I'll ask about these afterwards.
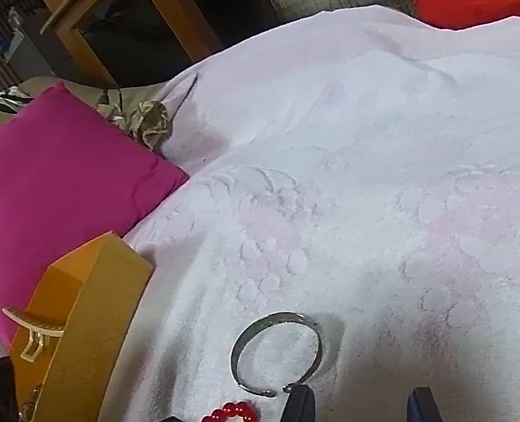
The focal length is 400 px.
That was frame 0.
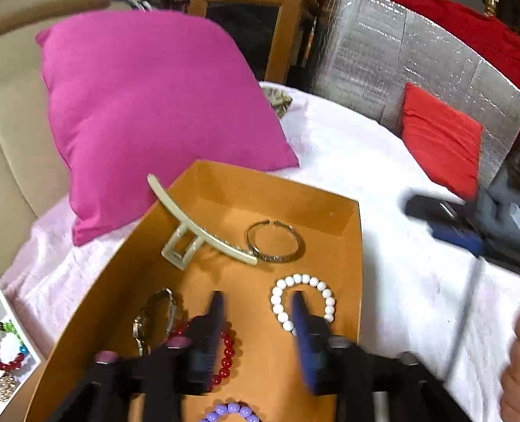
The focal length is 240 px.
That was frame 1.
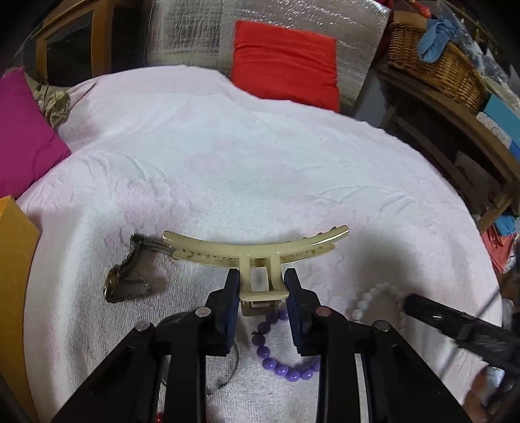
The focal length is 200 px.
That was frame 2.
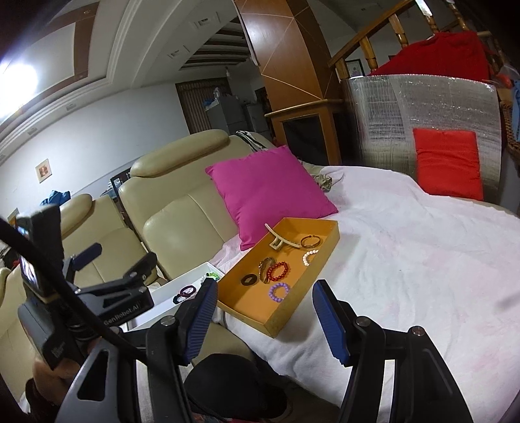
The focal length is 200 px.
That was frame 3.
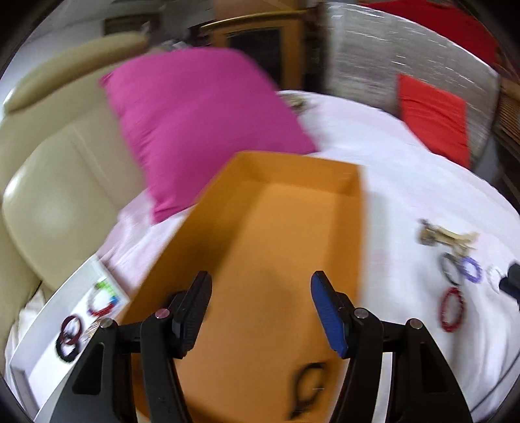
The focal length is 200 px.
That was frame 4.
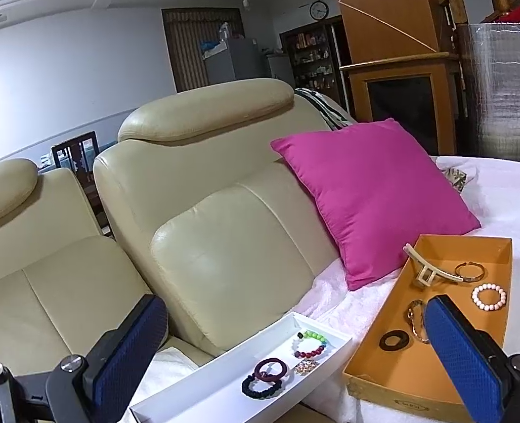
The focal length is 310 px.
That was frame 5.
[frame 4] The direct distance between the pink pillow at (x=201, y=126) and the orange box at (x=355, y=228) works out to 10.5 in.
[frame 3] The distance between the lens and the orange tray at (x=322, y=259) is 19.5 in.
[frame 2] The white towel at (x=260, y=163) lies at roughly 9.2 in from the camera.
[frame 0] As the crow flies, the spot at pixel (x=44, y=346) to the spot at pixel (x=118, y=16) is 32.6 in.
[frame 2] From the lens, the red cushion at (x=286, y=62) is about 19.8 in away.
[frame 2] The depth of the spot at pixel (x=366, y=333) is 2.5 in.
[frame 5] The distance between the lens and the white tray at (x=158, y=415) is 14.9 in.
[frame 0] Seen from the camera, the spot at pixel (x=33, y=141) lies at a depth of 22.3 in.
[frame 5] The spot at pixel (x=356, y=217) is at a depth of 22.9 in.
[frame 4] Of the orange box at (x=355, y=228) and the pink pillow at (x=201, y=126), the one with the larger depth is the pink pillow.
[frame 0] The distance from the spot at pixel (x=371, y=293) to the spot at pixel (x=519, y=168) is 5.3 in.
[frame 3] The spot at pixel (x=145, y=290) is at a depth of 5.5 in.
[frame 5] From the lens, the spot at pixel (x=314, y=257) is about 24.9 in away.
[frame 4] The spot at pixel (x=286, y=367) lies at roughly 6.1 in from the camera.
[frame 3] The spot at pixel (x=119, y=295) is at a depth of 5.1 in.
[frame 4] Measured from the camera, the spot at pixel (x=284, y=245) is 9.8 in away.
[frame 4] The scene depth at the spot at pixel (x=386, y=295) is 7.4 in.
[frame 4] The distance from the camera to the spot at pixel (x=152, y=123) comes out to 10.2 in.
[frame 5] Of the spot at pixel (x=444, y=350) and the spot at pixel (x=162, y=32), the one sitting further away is the spot at pixel (x=162, y=32).
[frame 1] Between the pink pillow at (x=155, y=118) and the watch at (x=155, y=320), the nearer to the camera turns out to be the watch.
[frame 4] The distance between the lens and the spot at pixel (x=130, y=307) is 6.0 in.
